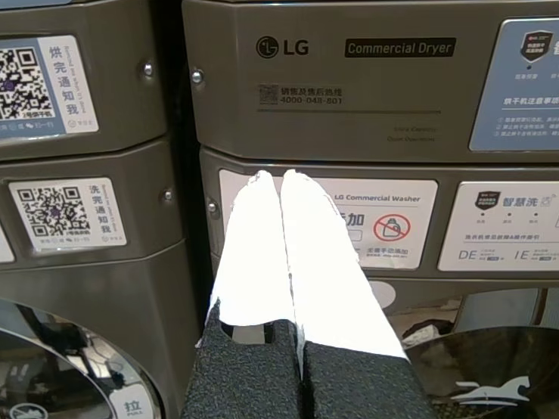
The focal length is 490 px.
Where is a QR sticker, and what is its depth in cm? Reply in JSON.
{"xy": [5, 74], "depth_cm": 40.8}
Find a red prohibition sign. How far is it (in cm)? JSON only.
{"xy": [392, 228], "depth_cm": 46.9}
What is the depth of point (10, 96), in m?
0.421
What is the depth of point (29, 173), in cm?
46.9
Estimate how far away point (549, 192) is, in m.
0.436
